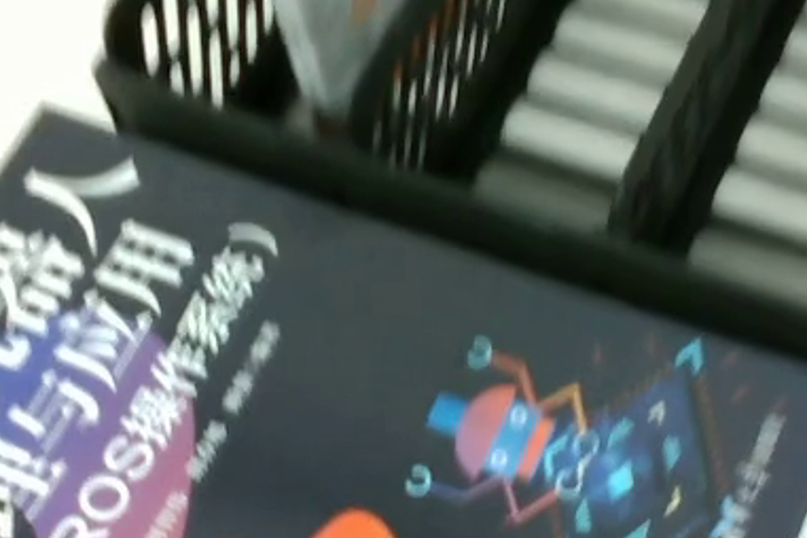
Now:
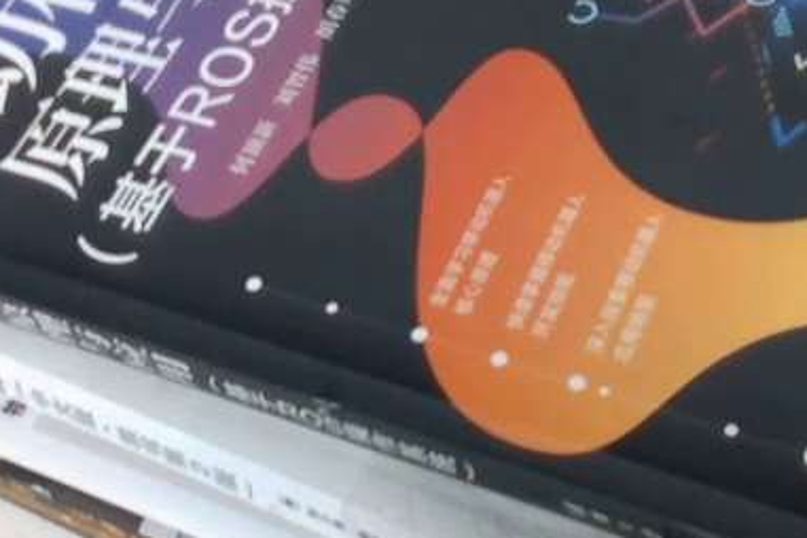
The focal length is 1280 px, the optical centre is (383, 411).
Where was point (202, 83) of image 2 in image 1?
[81, 514]
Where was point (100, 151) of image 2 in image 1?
out of view
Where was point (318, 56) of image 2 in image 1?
[187, 496]
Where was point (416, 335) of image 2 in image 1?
out of view
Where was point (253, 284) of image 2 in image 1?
out of view
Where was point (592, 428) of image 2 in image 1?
out of view
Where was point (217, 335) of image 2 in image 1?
out of view
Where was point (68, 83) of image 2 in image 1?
out of view
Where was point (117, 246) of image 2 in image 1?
out of view
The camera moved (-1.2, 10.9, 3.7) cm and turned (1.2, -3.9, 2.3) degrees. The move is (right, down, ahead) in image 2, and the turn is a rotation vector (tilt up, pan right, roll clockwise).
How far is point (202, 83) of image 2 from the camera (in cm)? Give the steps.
In image 1: (81, 514)
Lens distortion: small
Corrected for the turn = (81, 514) rotated by (-1.2, 3.9, -2.3) degrees = (176, 550)
Parallax in y = 550 - 83 = 467 px
Pixels from centre = 550 - 411 = 139 px
Depth = (focal length * move down - pixels from centre * move ahead) / parallax = (1280 * 10.9 - 139 * 3.7) / 467 = (13952 - 514.3) / 467 = 13437.7 / 467 = 28.8 cm
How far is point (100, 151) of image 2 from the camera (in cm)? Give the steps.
In image 1: out of view, so can't triangulate
Depth by eye ≈ 28.6 cm
